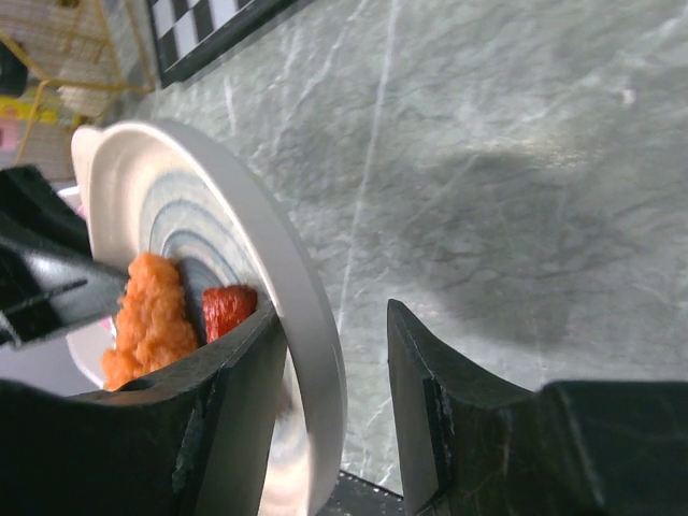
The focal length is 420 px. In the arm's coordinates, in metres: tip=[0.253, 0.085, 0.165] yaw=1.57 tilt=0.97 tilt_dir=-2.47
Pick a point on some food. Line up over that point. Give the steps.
Food: pixel (228, 305)
Where the gripper would land: (514, 254)
Gap right in the image ≈ -0.041 m
Gap up in the image ≈ -0.003 m
Image right, in the arm's axes = (cos(yaw), sin(yaw)) = (cos(1.57), sin(1.57)) = (0.001, 1.000)
Image up, in the arm's axes = (-sin(yaw), cos(yaw)) = (-1.000, 0.001)
Move = gap right × image right + gap up × image up = -0.041 × (0.001, 1.000) + (-0.003) × (-1.000, 0.001) = (0.003, -0.041) m
Target = tip + move = (0.253, 0.085) + (0.003, -0.041) = (0.256, 0.044) m
Length of the move = √(0.003² + (-0.041)²) = 0.041 m
Lined up to begin with (within 0.02 m)? 0.041 ≥ 0.02, so no
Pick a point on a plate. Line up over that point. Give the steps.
Plate: pixel (166, 192)
Where the gripper would land: (514, 254)
Gap right in the image ≈ -0.099 m
Gap up in the image ≈ 0.040 m
Image right, in the arm's axes = (cos(yaw), sin(yaw)) = (cos(1.57), sin(1.57)) = (0.001, 1.000)
Image up, in the arm's axes = (-sin(yaw), cos(yaw)) = (-1.000, 0.001)
Move = gap right × image right + gap up × image up = -0.099 × (0.001, 1.000) + 0.040 × (-1.000, 0.001) = (-0.040, -0.099) m
Target = tip + move = (0.253, 0.085) + (-0.040, -0.099) = (0.213, -0.014) m
Length of the move = √((-0.040)² + (-0.099)²) = 0.107 m
Lined up to begin with (within 0.02 m)? 0.107 ≥ 0.02, so no
